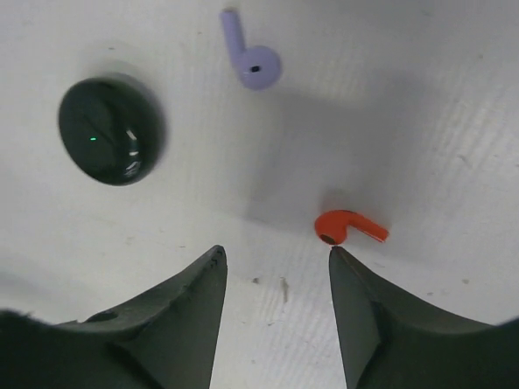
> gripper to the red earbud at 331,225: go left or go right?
Right for the red earbud at 331,225.
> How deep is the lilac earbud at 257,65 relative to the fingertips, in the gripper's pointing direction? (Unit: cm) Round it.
5 cm from the fingertips.
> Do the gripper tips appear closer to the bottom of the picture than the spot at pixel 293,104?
Yes.
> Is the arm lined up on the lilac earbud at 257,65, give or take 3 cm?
No
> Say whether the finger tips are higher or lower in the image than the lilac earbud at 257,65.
The finger tips are lower in the image.
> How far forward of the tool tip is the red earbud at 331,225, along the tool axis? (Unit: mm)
13 mm or so.
